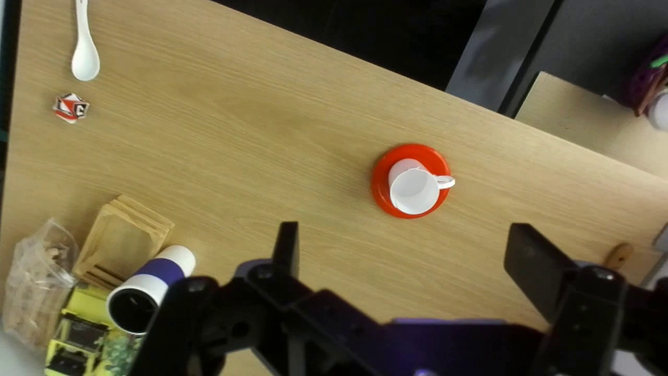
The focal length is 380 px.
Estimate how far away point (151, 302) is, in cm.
59.3
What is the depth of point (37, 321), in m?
0.713
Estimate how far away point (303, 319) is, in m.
0.089
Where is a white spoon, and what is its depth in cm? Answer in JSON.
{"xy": [86, 58], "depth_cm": 61.8}
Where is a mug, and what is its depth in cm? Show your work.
Position in the image: (416, 186)
Edges: (388, 176), (437, 199)
Size in pixels = √((437 − 388)² + (199 − 176)²) = 54 px
True size ≈ 8.3 cm
Distance from the camera = focal length × true size / size in pixels = 380 × 8.3 / 54 = 58.4 cm
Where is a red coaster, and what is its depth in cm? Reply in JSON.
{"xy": [418, 152], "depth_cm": 64.4}
